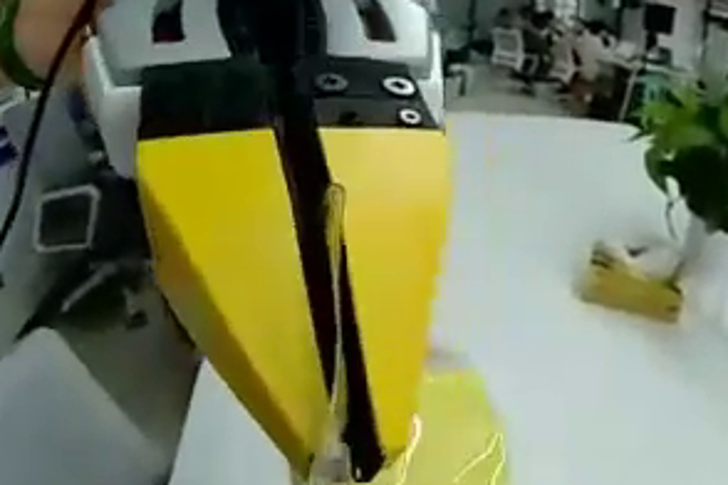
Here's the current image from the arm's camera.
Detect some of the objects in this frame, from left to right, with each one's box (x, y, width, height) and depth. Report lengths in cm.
1. white mesh chair: [490, 27, 35, 47]; 554.0 cm
2. yellow tissue box: [577, 245, 106, 77]; 62.8 cm

